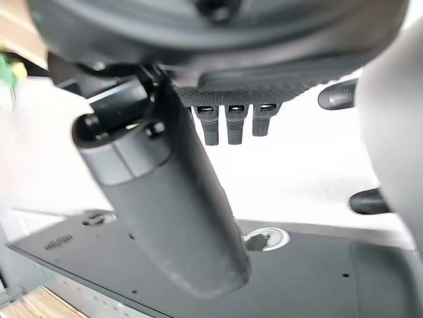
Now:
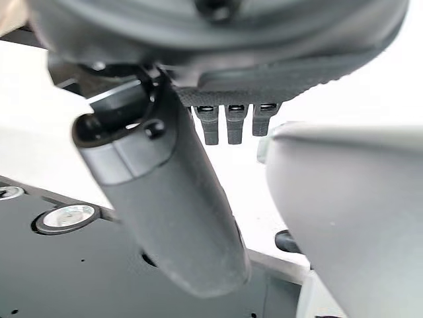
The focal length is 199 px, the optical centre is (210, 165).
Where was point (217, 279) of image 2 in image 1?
on the gripper
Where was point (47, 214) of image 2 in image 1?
hidden
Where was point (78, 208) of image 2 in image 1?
hidden
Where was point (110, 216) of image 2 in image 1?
hidden
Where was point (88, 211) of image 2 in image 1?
hidden
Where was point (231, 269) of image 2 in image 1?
on the gripper
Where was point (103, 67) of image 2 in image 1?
on the gripper
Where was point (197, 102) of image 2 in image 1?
on the gripper
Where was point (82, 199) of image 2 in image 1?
hidden
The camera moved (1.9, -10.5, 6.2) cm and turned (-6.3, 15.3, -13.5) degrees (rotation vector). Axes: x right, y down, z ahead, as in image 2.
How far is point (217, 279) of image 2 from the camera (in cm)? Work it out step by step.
Same point in image 1: it moves with the camera, so can't triangulate
Estimated depth: about 7.7 cm
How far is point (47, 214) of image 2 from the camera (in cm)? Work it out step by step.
Same point in image 1: hidden, so can't triangulate
Estimated depth: about 70.2 cm
